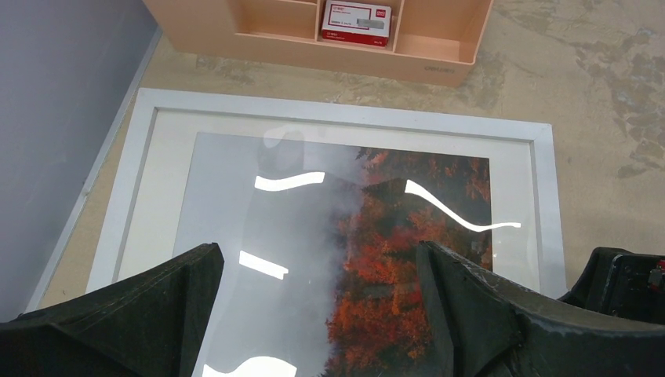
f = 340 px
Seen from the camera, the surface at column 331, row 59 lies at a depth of 0.359 metres.
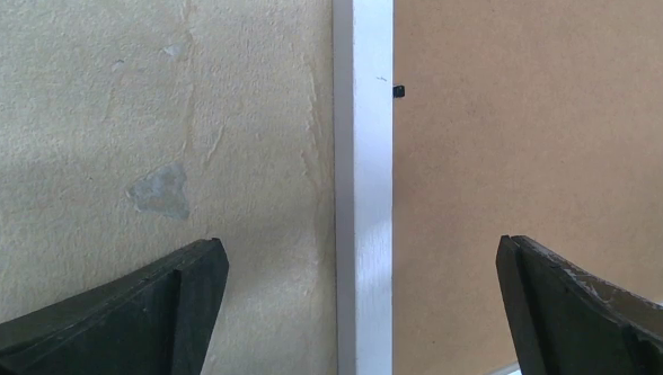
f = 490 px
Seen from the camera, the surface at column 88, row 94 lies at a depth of 0.137 metres.
